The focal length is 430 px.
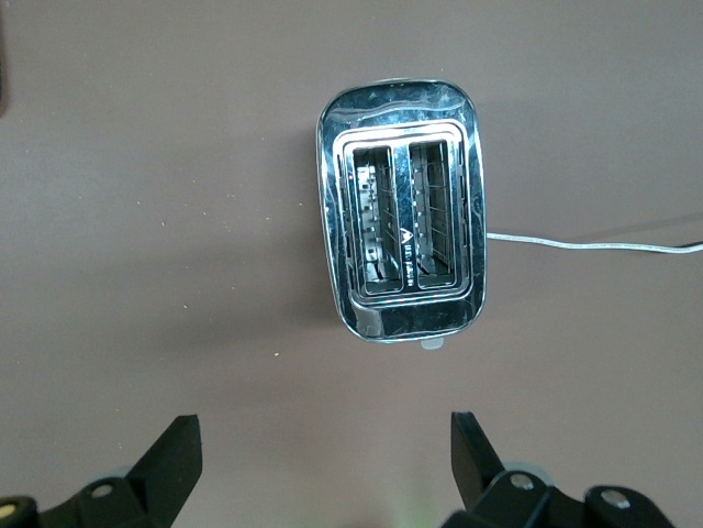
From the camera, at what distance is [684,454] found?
0.661 m

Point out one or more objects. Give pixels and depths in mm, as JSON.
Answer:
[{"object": "toaster", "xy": [400, 209], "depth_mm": 405}]

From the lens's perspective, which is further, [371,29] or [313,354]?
[313,354]

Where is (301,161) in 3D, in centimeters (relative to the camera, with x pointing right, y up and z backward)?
(-7.0, 13.9, -56.5)

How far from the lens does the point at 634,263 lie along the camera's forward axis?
1.973 feet

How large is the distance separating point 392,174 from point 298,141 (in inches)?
8.27

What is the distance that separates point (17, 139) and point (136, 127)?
0.516 feet

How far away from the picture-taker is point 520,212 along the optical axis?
0.584m

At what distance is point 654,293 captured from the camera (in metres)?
0.610

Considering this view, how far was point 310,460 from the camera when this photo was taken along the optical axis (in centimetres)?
64.8

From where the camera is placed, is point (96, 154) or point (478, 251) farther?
point (96, 154)

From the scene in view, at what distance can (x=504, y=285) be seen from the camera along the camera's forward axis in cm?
60.3

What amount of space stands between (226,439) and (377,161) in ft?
1.549

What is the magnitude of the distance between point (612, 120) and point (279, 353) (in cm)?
55.8

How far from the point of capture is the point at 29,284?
0.584m

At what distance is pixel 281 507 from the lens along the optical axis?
0.662 m

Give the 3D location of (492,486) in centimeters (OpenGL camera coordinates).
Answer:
(3.4, -5.5, -10.4)
